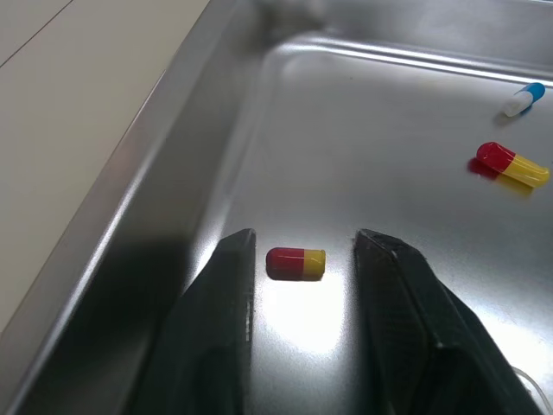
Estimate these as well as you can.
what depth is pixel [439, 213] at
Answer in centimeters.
About 11.2 centimeters.
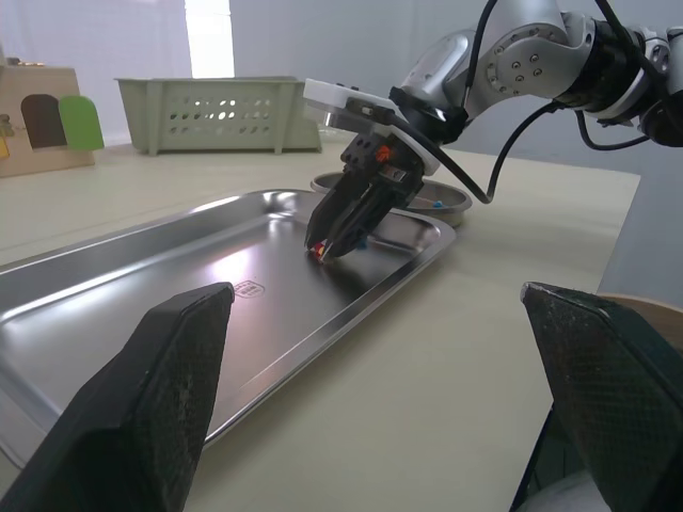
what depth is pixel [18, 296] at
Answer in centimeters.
About 25.5 centimeters.
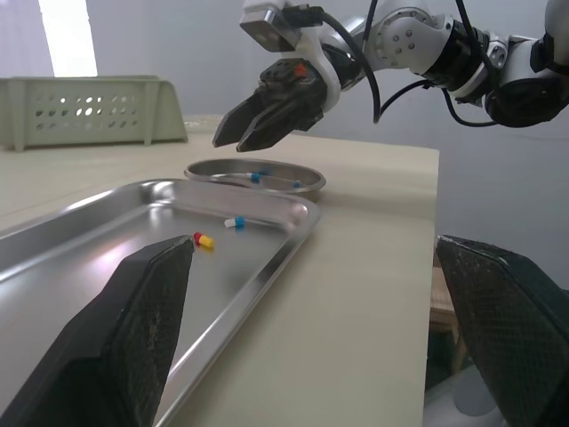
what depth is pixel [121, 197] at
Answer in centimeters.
About 35.8 centimeters.
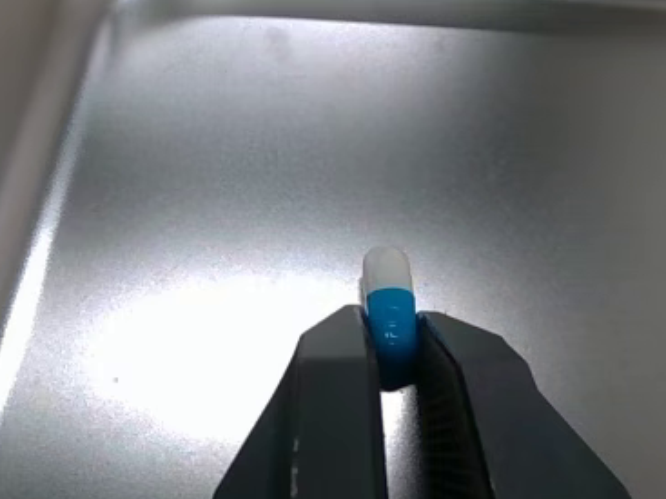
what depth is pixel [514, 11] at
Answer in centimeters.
About 14.7 centimeters.
